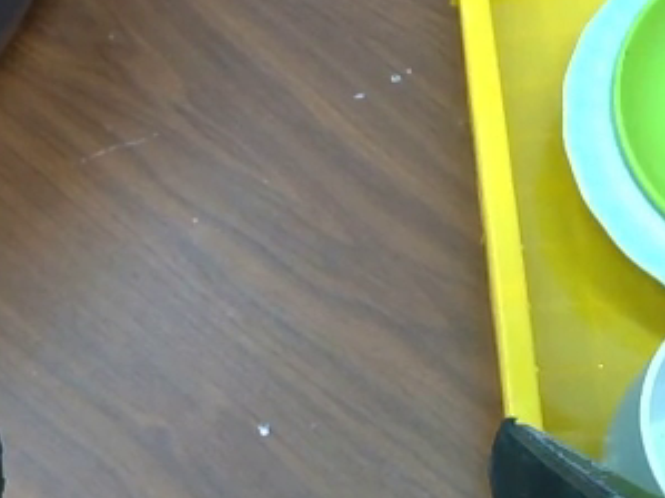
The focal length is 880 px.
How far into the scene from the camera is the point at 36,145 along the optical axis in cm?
43.1

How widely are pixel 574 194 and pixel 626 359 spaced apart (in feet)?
0.25

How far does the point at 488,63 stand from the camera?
1.159 feet

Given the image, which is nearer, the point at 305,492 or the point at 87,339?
the point at 305,492

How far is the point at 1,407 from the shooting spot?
0.38 meters

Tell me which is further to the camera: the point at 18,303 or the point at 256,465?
the point at 18,303

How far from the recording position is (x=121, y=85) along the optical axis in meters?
0.44

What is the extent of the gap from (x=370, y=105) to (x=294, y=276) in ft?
0.30

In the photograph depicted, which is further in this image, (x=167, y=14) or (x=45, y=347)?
(x=167, y=14)

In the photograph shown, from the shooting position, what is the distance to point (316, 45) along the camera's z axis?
0.44 m

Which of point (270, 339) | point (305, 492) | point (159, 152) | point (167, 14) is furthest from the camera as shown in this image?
point (167, 14)

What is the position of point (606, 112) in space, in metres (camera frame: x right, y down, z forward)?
(0.109, -0.054, 0.368)

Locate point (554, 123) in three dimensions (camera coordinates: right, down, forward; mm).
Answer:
(99, -55, 410)

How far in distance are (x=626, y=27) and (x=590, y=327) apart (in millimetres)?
125

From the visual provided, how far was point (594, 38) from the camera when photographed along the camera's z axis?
0.38 metres

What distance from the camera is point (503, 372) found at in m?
0.30

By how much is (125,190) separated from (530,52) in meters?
0.20

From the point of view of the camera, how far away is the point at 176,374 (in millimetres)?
376

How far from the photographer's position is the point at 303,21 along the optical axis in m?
0.45

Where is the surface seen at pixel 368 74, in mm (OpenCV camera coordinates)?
(16, -82, 432)

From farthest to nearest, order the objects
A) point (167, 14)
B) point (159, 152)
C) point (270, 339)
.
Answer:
1. point (167, 14)
2. point (159, 152)
3. point (270, 339)

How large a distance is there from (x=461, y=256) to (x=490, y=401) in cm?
6.5

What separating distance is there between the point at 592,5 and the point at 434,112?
0.297 feet
